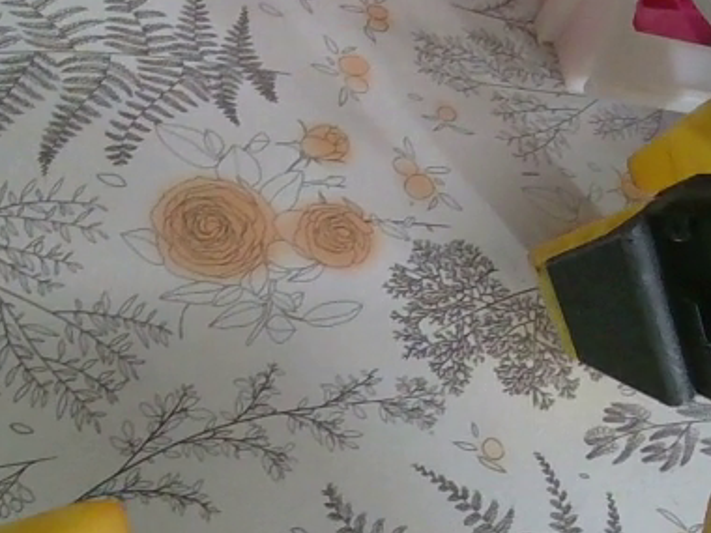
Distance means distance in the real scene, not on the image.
Distance (pixel (x=436, y=530), pixel (x=240, y=234))	113 millimetres
shallower of pixel (x=565, y=324) and pixel (x=412, y=204)	pixel (x=565, y=324)
depth reading for pixel (x=386, y=221)	267 millimetres
pixel (x=620, y=268) z distance from camera	194 millimetres
lens-to-pixel (x=436, y=530) distance	217 millimetres
camera-to-pixel (x=240, y=234) distance	247 millimetres
